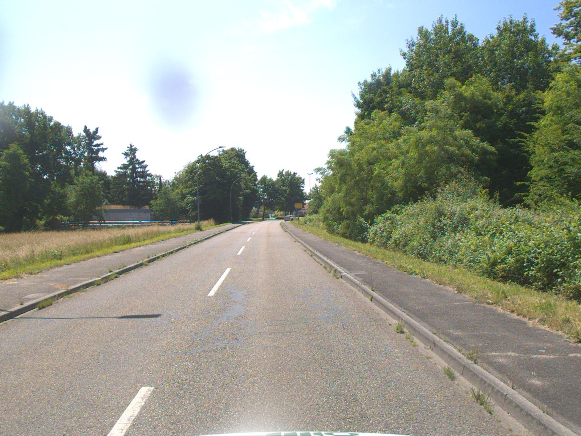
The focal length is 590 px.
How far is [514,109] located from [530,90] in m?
2.41

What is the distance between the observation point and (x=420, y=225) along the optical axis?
83.2 ft

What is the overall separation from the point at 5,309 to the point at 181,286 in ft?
13.0

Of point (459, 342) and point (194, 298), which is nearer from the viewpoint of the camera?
point (459, 342)

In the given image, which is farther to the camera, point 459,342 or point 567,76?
point 567,76

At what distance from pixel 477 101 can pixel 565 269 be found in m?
25.8

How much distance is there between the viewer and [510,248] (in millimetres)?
14938

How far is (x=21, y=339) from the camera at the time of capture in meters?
7.65

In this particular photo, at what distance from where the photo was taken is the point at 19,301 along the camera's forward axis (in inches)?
414

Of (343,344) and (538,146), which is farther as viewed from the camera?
(538,146)

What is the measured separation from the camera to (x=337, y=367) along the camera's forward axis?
5.90 metres

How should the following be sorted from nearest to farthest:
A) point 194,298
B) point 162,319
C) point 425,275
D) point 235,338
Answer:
point 235,338 → point 162,319 → point 194,298 → point 425,275

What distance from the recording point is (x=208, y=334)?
7.51 m

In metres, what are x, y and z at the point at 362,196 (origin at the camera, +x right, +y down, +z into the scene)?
(4.54, -1.31, 37.05)

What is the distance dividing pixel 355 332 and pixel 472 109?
33.9 metres

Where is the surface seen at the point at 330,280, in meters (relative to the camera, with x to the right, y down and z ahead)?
(0.95, 1.42, 13.98)

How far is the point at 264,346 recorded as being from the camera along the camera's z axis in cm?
688

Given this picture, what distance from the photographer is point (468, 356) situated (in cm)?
605

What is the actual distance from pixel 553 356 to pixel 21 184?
81.5m

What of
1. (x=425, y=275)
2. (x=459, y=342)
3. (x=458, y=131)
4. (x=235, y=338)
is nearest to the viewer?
(x=459, y=342)

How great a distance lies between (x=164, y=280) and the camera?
1420cm

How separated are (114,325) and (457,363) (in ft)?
15.4

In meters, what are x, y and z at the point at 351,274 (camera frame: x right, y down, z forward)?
(1.49, 1.32, 14.39)
